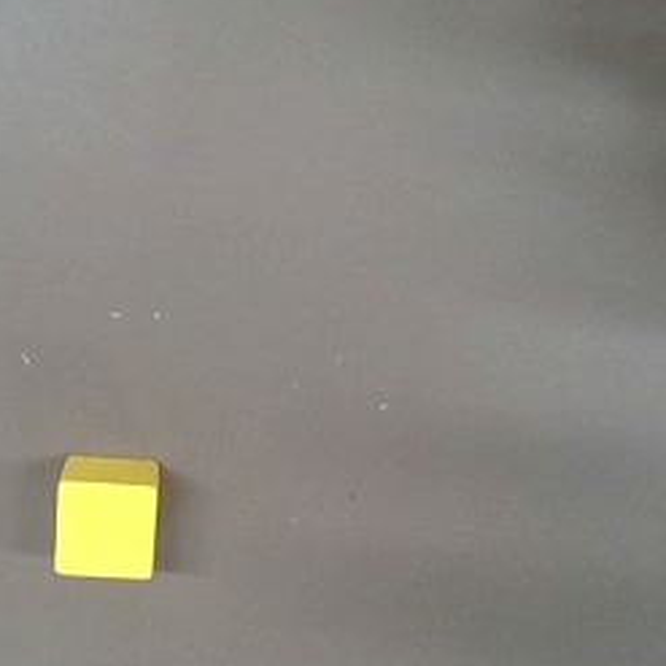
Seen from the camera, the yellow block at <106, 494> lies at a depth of 53 centimeters.
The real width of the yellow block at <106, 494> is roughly 5 centimeters.
